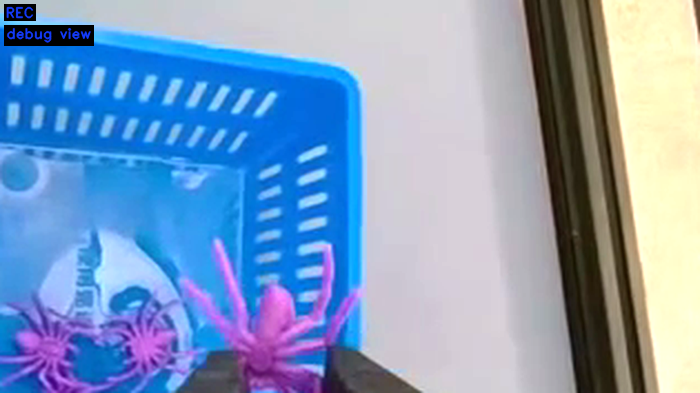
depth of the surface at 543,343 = 29 centimeters
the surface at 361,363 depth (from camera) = 10 centimeters
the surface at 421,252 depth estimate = 27 centimeters
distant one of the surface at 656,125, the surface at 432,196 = the surface at 656,125
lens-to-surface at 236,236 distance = 24 centimeters
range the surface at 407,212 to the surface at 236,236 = 7 centimeters
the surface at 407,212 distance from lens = 28 centimeters
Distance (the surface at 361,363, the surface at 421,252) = 18 centimeters
